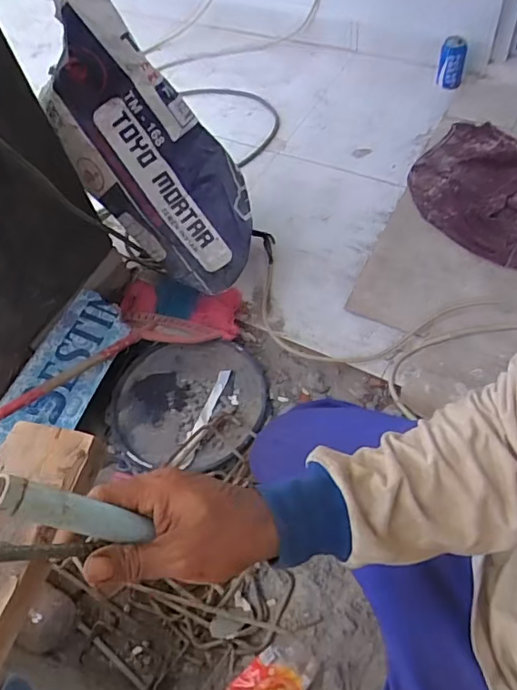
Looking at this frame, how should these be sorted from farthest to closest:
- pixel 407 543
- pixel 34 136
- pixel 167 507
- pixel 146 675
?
pixel 34 136 → pixel 146 675 → pixel 407 543 → pixel 167 507

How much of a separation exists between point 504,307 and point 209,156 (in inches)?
24.82

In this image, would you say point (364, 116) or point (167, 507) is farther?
point (364, 116)

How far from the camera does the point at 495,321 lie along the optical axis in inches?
39.68

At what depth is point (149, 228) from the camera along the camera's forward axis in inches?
36.26

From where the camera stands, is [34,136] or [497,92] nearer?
[34,136]

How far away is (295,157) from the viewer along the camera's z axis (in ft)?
4.395

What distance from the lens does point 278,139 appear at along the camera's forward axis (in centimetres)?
140.7

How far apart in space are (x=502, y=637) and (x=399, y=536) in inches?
6.28

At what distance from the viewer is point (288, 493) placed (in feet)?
1.245

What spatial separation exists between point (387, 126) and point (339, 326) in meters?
0.691

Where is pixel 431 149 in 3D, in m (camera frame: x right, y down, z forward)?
(0.428, -0.482, 1.289)

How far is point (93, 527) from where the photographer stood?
1.065 ft

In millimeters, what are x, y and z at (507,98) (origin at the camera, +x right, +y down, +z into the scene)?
(652, -645, 1367)

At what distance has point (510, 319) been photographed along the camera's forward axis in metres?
1.005

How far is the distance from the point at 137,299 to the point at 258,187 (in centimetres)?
41.5

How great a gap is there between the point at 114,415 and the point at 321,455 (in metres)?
0.673

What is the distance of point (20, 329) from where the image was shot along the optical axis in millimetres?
958

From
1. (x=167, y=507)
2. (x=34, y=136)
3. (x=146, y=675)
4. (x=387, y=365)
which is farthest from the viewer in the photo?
(x=387, y=365)

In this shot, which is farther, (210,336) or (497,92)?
(497,92)

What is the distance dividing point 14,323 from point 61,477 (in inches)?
17.66

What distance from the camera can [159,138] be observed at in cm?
86.8

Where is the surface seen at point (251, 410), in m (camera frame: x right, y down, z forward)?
(-0.013, 0.120, 0.965)
